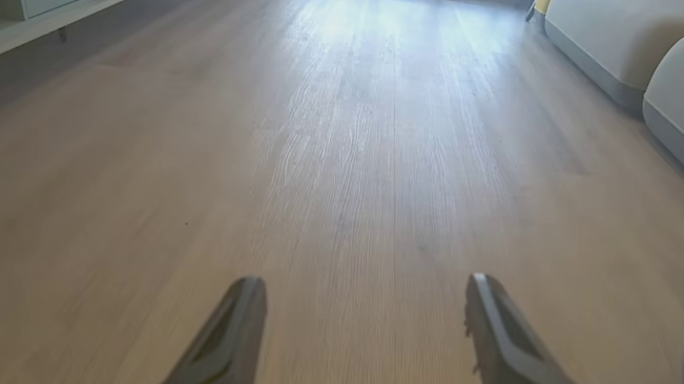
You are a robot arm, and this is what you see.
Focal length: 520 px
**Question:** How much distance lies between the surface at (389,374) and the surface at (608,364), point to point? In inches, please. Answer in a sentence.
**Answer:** The distance separating the surface at (389,374) and the surface at (608,364) is roughly 14.0 in.

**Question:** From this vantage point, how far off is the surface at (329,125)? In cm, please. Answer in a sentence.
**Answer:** The surface at (329,125) is at a depth of 141.4 cm.

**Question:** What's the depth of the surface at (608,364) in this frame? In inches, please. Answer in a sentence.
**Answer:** From the lens, the surface at (608,364) is about 29.9 in away.

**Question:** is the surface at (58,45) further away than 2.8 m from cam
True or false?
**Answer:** False

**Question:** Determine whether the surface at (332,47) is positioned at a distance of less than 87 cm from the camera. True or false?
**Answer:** False

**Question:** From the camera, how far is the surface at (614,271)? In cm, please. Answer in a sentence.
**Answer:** Along the camera's viewing axis, the surface at (614,271) is 97.2 cm out.

